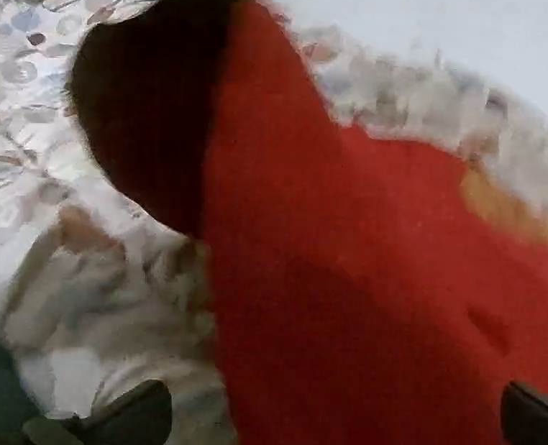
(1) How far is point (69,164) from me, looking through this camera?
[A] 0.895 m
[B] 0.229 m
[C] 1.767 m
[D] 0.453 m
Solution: D
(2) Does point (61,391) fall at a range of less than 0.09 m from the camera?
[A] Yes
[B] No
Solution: B
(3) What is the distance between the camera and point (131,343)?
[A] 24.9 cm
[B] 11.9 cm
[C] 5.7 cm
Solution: A
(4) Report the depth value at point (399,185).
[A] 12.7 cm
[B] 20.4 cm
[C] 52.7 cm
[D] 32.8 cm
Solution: C
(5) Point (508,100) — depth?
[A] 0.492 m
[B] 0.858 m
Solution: B
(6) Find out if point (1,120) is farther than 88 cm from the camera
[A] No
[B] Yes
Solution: A
